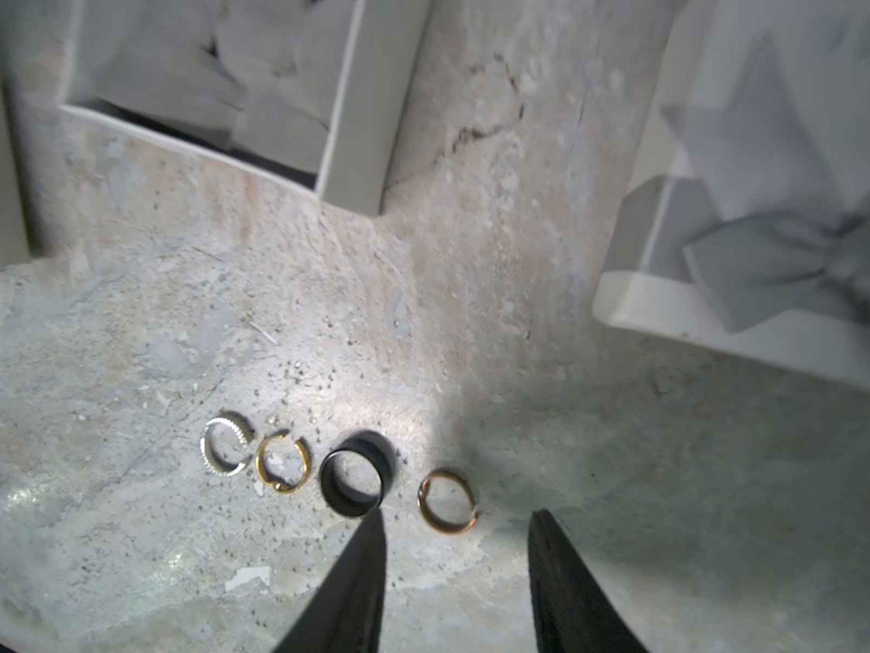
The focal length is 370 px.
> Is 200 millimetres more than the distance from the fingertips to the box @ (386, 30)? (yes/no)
Yes
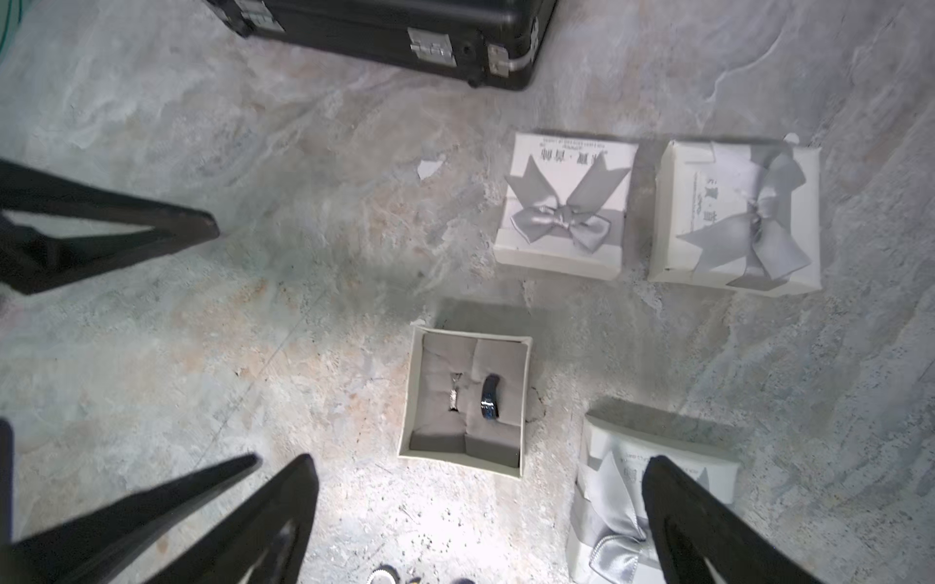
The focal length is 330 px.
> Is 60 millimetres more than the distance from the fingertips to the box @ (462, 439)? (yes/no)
No
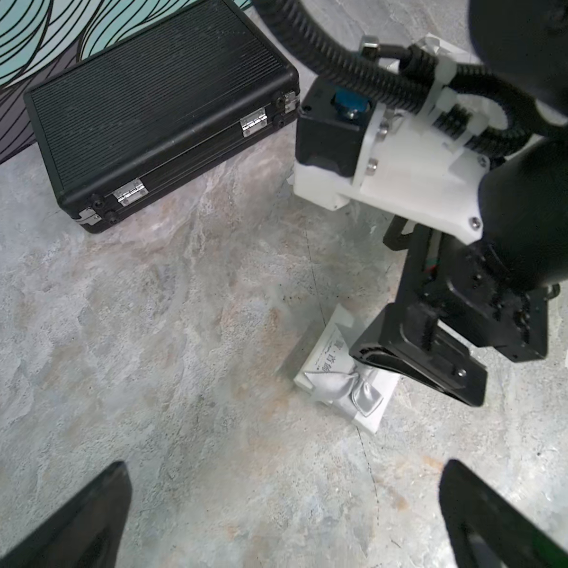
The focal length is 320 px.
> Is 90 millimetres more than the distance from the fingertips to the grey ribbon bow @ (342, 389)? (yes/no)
No
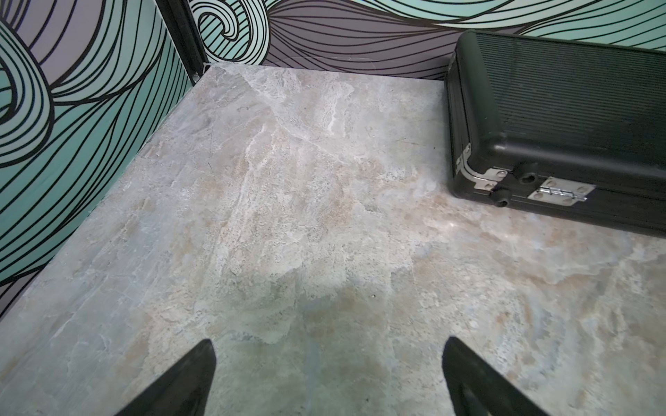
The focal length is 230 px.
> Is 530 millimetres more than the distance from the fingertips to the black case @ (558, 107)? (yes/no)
Yes
